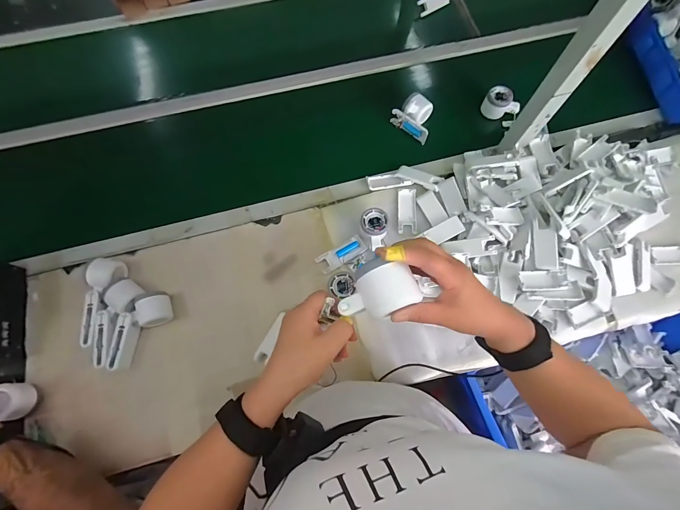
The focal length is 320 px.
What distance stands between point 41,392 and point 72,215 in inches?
24.89

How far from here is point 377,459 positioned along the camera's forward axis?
0.248 meters

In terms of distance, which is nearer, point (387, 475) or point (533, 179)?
point (387, 475)

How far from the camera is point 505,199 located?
0.659 meters

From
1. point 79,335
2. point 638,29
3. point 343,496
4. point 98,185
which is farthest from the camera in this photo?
point 98,185

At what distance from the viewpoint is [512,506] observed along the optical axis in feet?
0.690

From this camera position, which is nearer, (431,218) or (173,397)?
(173,397)

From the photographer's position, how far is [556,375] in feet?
1.102

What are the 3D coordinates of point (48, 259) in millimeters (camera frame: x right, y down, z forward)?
(-616, 10, 683)

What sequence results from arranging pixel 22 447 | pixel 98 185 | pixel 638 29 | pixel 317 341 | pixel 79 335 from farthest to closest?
pixel 98 185 > pixel 638 29 > pixel 79 335 > pixel 22 447 > pixel 317 341

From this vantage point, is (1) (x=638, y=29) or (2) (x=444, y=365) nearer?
(2) (x=444, y=365)

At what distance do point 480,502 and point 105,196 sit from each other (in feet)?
4.215

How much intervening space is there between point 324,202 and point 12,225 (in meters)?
0.852

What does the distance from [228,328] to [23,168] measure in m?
0.790

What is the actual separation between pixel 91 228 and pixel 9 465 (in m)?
0.790

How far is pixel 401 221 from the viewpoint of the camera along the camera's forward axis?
69.4cm

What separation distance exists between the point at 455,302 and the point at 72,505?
555 mm

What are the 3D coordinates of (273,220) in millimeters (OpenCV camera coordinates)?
(-144, -74, 699)

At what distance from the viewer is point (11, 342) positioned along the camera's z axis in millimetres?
583

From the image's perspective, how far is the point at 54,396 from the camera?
0.584 m

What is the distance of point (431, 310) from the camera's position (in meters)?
0.325

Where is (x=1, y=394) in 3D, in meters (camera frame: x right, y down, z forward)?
(-0.543, 0.223, 0.518)

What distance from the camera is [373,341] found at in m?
0.628
